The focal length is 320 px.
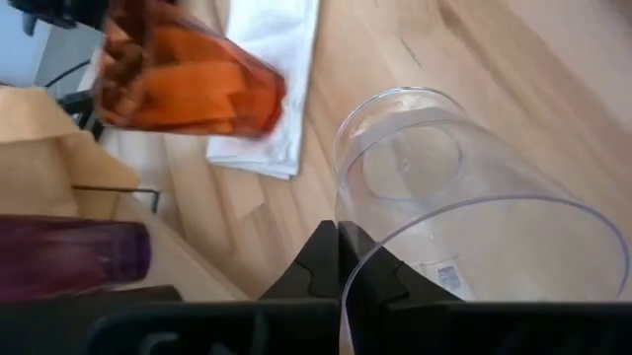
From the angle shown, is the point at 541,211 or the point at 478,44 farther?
the point at 478,44

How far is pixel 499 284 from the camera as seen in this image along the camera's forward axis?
0.16 m

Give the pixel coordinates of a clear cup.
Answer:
[445,197]

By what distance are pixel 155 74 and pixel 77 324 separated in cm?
17.3

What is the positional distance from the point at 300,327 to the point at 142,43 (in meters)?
0.22

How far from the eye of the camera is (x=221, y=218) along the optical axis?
0.32m

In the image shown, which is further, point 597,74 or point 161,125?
point 161,125

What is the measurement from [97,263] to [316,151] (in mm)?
223

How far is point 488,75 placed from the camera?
17.5cm

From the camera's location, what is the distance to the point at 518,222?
6.31 inches

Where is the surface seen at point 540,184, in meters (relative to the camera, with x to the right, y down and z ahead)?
(0.113, 0.003, 0.156)

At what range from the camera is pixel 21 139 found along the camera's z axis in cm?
26.7

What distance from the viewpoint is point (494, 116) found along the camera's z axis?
172 mm

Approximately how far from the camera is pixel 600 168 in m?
0.14

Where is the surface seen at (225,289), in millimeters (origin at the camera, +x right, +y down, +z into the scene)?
(-65, 83, 239)

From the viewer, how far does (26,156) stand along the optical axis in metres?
0.28

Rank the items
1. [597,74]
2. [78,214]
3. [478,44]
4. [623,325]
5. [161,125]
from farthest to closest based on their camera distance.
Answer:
[78,214], [161,125], [478,44], [597,74], [623,325]

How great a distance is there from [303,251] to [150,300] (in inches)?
8.97
